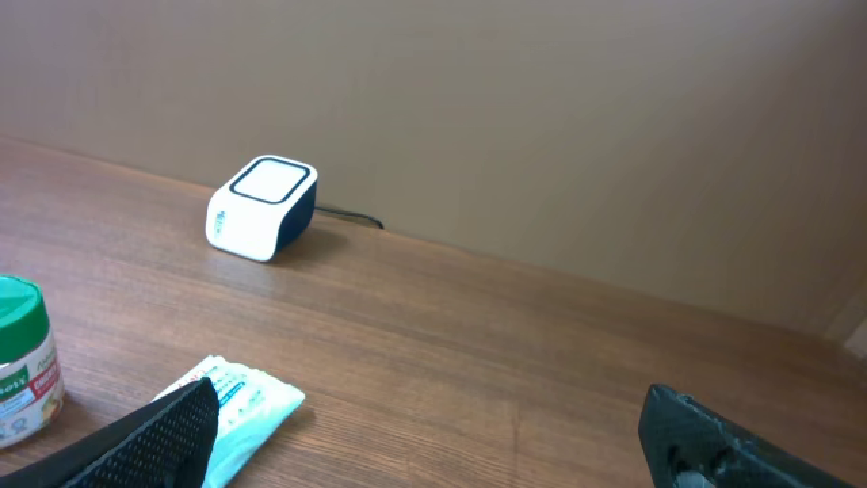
**Question:** Are the gripper fingertips closer than 39 centimetres to the jar @ x=31, y=381?
**Answer:** yes

